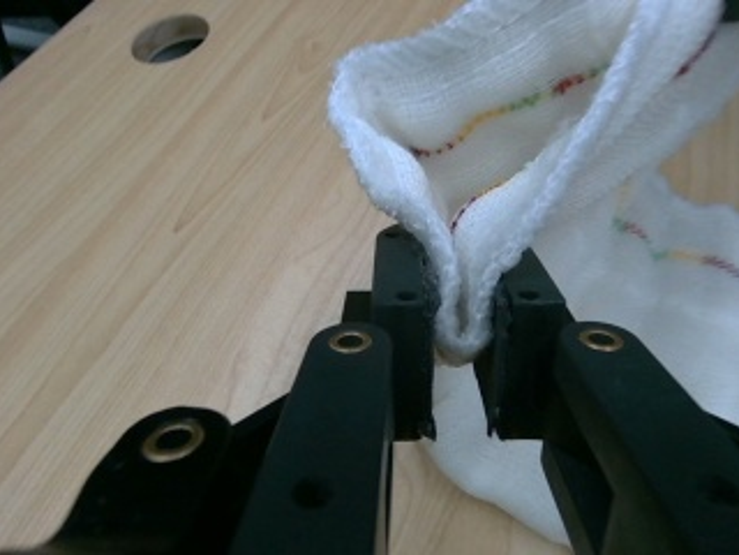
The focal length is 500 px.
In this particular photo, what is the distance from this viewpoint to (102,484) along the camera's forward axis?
5.7 centimetres

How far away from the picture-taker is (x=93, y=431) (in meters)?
0.19

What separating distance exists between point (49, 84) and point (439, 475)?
31.5 cm

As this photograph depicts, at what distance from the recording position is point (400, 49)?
102 mm

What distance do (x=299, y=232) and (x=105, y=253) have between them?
89 millimetres

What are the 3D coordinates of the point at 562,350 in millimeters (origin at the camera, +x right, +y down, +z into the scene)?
(30, 11, 75)

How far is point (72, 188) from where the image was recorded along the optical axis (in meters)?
0.26

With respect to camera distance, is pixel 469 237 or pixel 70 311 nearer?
pixel 469 237

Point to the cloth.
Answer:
(523, 163)

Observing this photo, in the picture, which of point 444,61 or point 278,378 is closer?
point 444,61

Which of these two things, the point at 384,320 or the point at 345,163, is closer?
the point at 384,320

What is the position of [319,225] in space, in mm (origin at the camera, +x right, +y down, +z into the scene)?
(-21, -23, 221)

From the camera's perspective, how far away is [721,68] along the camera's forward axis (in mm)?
112

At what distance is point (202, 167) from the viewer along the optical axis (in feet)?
0.83

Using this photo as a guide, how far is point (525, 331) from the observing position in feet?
0.27

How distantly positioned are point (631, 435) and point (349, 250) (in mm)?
162

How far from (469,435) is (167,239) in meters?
0.16

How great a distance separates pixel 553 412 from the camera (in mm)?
82
